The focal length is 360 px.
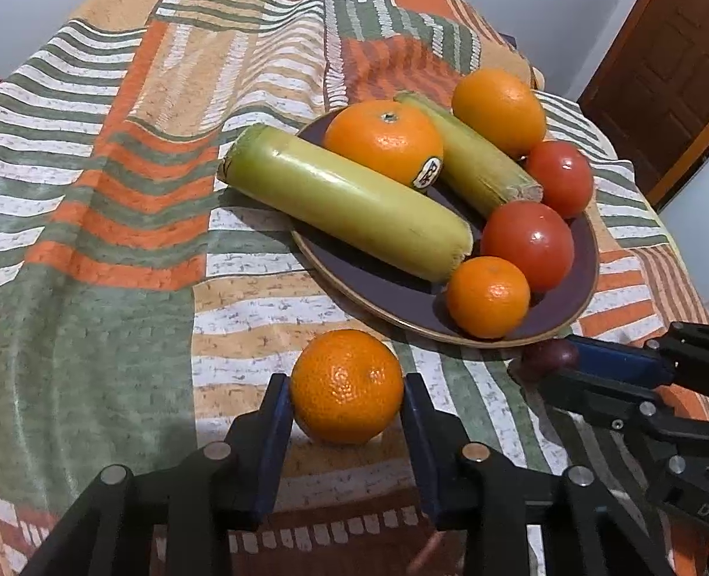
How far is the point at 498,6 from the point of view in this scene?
1.129 meters

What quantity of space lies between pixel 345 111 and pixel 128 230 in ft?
0.419

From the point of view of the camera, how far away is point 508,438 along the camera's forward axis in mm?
129

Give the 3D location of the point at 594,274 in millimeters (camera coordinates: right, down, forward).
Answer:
(137, -8, 171)

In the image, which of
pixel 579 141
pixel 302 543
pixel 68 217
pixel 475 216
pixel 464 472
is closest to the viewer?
pixel 464 472

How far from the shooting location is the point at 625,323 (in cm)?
18.1

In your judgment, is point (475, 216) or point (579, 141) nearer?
point (475, 216)

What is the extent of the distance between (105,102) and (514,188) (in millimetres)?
295

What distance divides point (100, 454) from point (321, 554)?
0.283 ft

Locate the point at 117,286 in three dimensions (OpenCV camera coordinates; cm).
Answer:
(-10.7, -0.1, 13.7)

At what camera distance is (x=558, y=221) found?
146 mm

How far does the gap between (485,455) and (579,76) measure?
241.9 centimetres

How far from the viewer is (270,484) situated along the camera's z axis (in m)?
0.074

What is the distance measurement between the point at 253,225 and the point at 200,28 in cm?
28.2

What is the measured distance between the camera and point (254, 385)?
0.421ft

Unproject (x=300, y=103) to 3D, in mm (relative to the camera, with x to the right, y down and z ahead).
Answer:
(-36, -125, 217)

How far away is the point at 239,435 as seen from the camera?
0.278 feet

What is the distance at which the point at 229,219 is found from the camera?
0.160 m

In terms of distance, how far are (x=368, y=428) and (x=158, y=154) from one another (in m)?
0.193

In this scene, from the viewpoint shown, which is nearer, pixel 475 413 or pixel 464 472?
pixel 464 472

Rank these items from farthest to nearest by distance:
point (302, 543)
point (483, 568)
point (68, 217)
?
point (68, 217) → point (302, 543) → point (483, 568)

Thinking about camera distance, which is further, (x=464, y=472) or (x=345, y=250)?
(x=345, y=250)

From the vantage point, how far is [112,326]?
0.411ft
